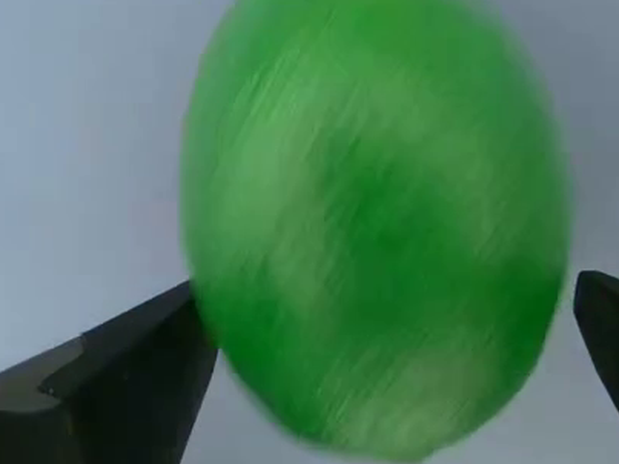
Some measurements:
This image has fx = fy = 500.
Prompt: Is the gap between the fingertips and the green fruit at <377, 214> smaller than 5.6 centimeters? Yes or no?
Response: yes

